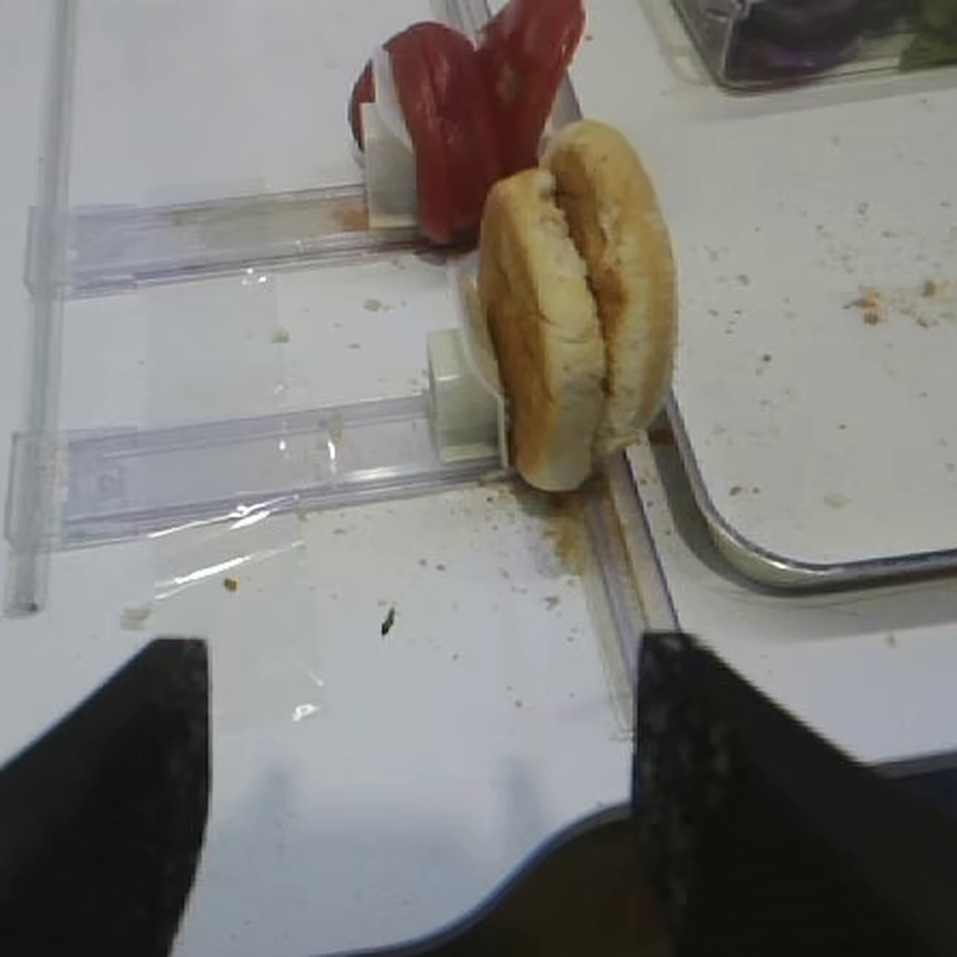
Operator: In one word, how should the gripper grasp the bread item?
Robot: Gently
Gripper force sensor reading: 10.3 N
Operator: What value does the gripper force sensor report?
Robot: The gripper force sensor reports 10.3 N.
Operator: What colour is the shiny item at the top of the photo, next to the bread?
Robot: Bright red
Operator: How far should the hand move laterally to line up with the pale bun halves at column 578, row 299, in cm?
Robot: 4.0 cm to the right
Operator: Robot, how far forward along the approach axis is the pale bun halves at column 578, row 299 from your fingertips, in cm?
Robot: about 14.8 cm
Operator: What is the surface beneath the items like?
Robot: It is a white, smooth surface scattered with crumbs.
